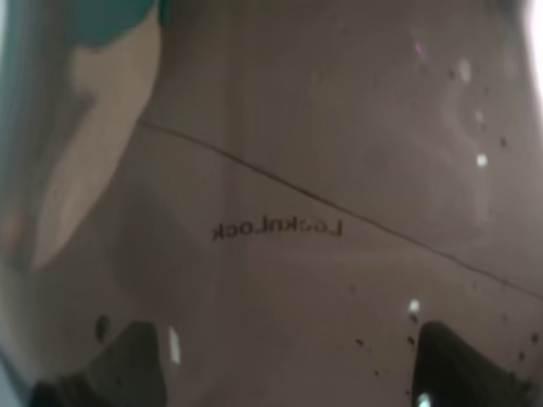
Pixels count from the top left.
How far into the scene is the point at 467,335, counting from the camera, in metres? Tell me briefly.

The point at 467,335 is at a depth of 0.241 metres.

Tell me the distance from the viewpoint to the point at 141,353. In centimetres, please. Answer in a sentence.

Measured from the camera, the point at 141,353 is 10.2 centimetres away.

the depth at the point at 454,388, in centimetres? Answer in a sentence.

From the lens, the point at 454,388 is about 9.5 centimetres away.

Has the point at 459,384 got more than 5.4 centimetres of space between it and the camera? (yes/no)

yes

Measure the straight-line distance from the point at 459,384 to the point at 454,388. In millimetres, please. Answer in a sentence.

The direct distance between the point at 459,384 and the point at 454,388 works out to 3 millimetres.

